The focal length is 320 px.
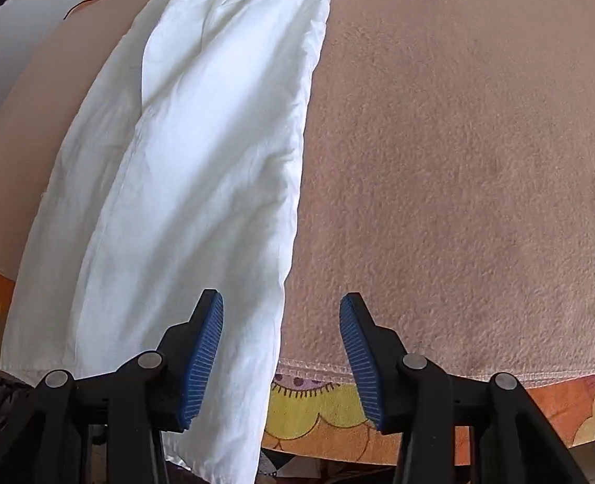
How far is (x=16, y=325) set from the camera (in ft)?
0.555

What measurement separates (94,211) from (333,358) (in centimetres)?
18.1

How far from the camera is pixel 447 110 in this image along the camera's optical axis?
0.570ft

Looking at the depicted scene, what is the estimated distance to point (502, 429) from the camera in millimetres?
54

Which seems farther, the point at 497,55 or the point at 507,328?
the point at 497,55

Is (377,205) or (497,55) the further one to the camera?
(497,55)

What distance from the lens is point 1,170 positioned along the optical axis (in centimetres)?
26.9

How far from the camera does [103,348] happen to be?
0.153 meters

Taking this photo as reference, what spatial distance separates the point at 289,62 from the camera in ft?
0.662

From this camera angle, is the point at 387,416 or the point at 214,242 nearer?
the point at 387,416

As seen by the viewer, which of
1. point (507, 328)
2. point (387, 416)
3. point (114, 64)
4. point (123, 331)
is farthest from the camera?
point (114, 64)

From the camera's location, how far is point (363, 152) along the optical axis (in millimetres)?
174

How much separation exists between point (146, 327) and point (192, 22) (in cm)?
22.7

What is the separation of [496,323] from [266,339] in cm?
11.0

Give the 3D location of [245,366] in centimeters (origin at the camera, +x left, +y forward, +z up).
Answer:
(2.2, 13.3, -5.5)

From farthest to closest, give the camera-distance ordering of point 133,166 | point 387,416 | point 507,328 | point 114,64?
point 114,64 → point 133,166 → point 507,328 → point 387,416

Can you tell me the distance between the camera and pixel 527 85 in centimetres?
17.2

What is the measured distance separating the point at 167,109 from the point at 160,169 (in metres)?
0.039

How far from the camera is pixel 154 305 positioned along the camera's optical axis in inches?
6.15

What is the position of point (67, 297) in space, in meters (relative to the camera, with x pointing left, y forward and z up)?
(0.151, 0.173, -0.040)

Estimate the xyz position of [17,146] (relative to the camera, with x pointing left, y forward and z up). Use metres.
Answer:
(0.345, 0.275, 0.111)

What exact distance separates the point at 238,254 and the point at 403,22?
222 mm

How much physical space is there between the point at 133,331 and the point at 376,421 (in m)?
0.134
